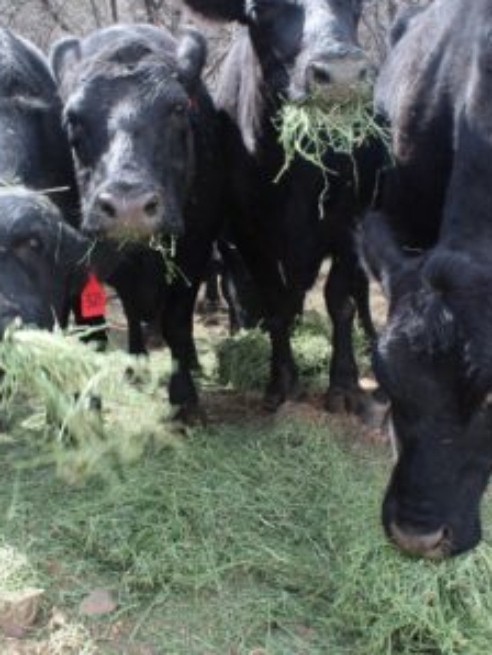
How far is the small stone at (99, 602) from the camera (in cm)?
340.0
